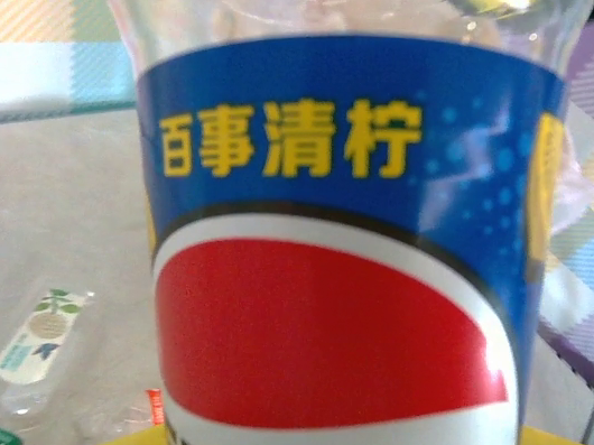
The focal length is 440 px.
The real width of the white label at column 24, row 362 is roughly 1.3 in.
The white label at column 24, row 362 has a depth from the camera of 11.6 in.
Judging from the image, the white label at column 24, row 362 is about 2.9 in long.
